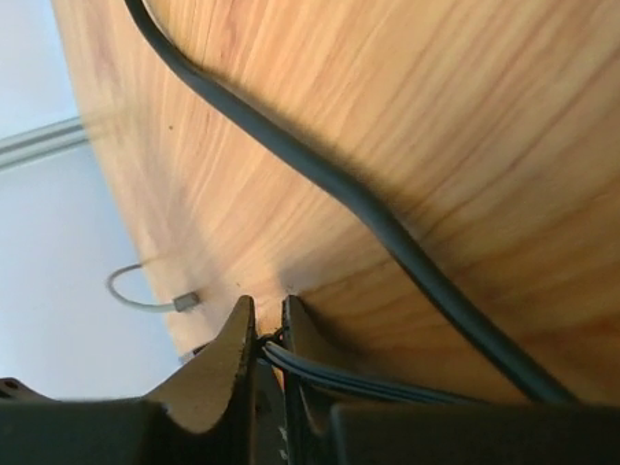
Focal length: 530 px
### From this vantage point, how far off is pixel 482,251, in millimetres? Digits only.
68

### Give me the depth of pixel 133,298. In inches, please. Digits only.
27.9

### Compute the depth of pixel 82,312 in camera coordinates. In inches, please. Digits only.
27.1

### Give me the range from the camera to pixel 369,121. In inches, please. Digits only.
3.2

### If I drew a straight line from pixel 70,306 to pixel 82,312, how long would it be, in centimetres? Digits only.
1.8

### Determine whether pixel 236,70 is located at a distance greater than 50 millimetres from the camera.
Yes

